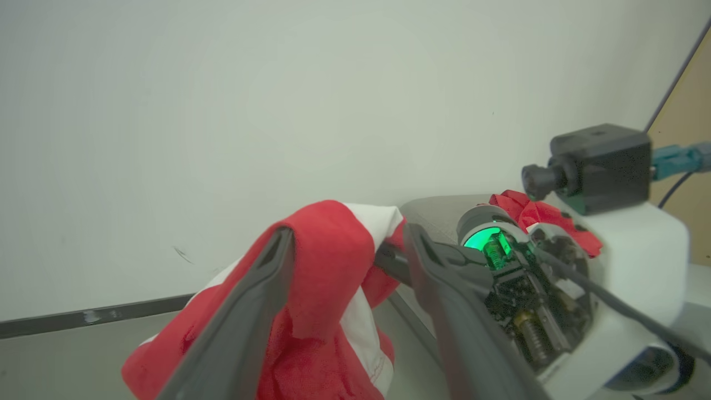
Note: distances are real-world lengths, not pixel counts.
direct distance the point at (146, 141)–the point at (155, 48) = 0.157 m
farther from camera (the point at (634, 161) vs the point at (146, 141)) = the point at (146, 141)
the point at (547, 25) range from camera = 0.749 m
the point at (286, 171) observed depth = 0.621 m
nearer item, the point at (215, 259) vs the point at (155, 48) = the point at (155, 48)
